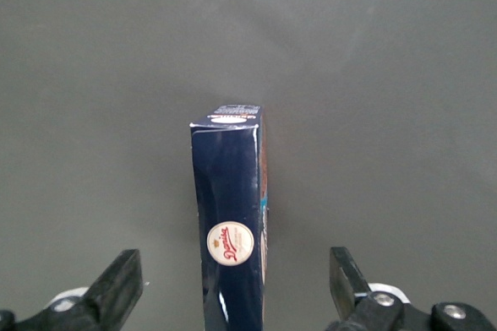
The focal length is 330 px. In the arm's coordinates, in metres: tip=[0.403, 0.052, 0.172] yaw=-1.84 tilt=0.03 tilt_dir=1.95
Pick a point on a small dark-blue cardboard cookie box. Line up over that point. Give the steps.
Small dark-blue cardboard cookie box: pixel (231, 220)
Going straight down, the gripper lands at: (236, 224)
Error right in the image: about -0.003 m
Error up in the image: about 0.002 m
Image right, in the arm's axes = (cos(yaw), sin(yaw)) = (cos(-1.84), sin(-1.84)) = (-0.266, -0.964)
Image up, in the arm's axes = (-sin(yaw), cos(yaw)) = (0.964, -0.266)
Move = error right * image right + error up * image up = -0.003 * (-0.266, -0.964) + 0.002 * (0.964, -0.266) = (0.003, 0.002) m
Target = tip + move = (0.403, 0.052) + (0.003, 0.002) = (0.406, 0.054) m
Distance to move = sqrt(0.003^2 + 0.002^2) = 0.004 m
Lined up to begin with (within 0.02 m)? 0.004 < 0.02, so yes
